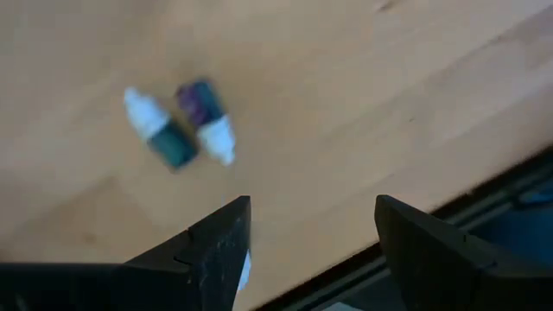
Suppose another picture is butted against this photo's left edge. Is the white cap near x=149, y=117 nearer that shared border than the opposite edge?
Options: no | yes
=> yes
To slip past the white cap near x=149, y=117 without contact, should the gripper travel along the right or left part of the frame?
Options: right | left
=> right
